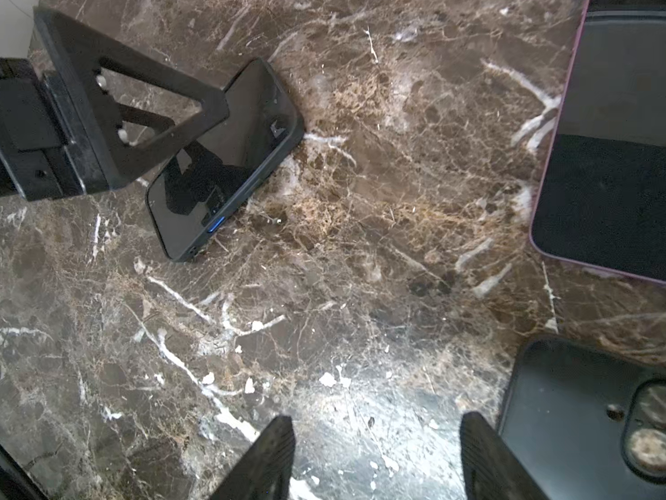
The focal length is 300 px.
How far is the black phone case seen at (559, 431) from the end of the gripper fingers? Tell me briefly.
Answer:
3.9 in in a straight line.
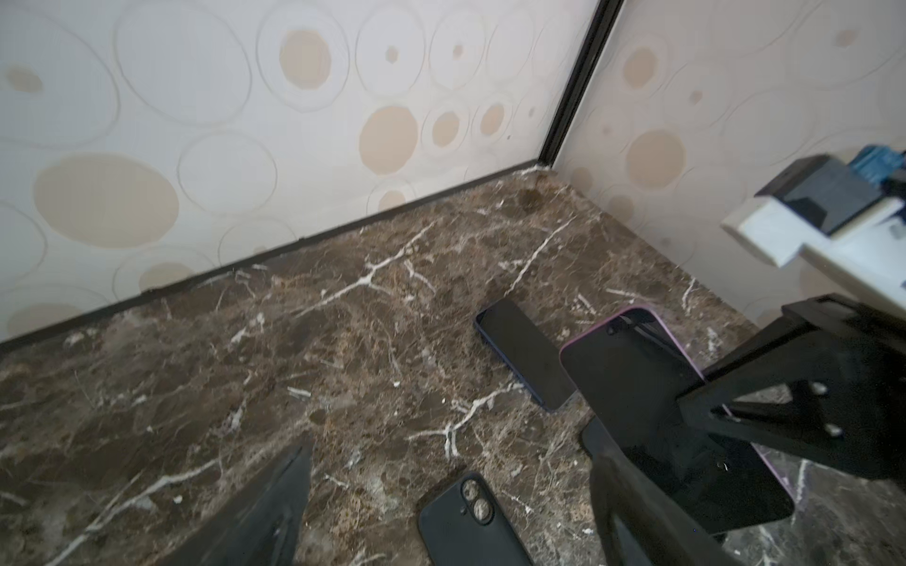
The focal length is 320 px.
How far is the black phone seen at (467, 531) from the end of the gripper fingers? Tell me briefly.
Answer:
10.0 in in a straight line.
